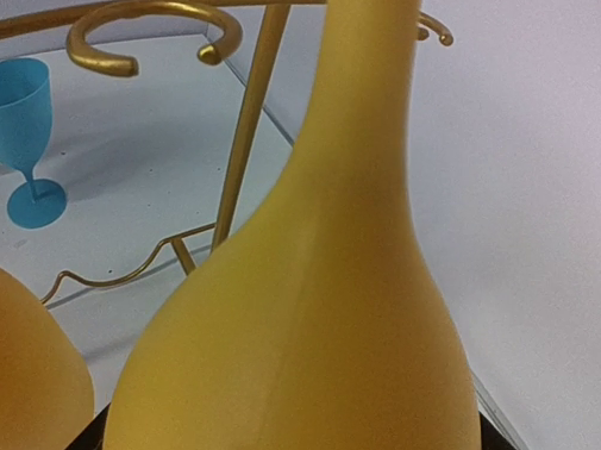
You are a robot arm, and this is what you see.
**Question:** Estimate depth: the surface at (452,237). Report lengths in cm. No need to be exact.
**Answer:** 42 centimeters

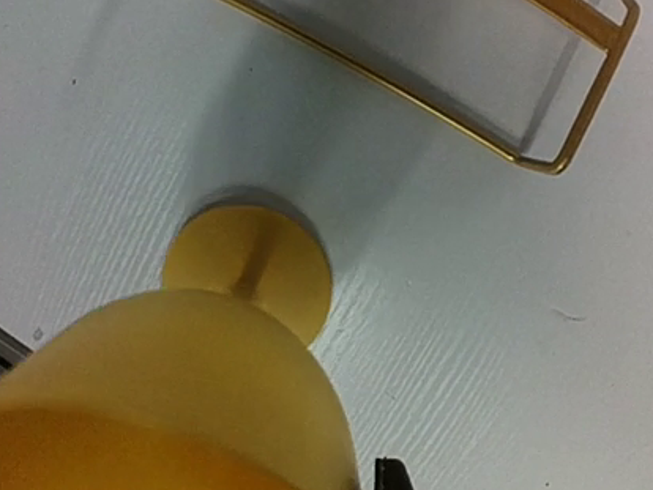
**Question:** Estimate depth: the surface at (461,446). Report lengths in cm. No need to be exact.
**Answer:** 25 centimeters

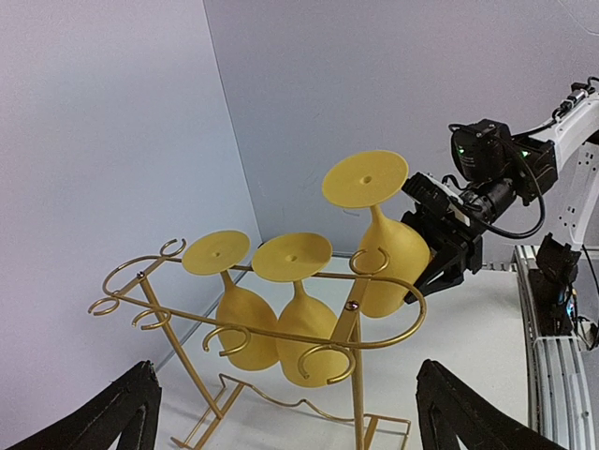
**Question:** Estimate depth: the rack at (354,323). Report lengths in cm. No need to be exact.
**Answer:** 21 centimeters

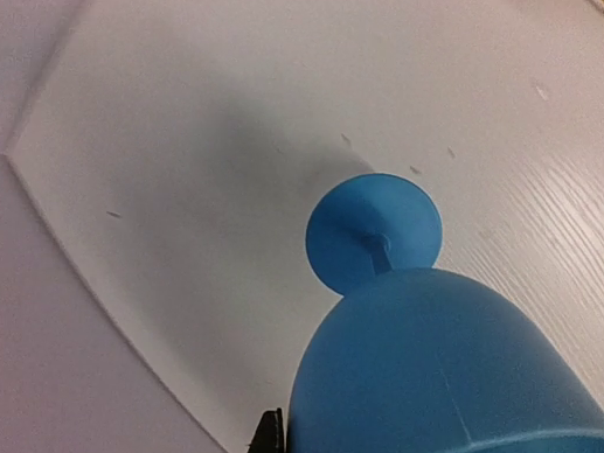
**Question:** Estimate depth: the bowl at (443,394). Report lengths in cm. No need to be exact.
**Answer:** 6 centimeters

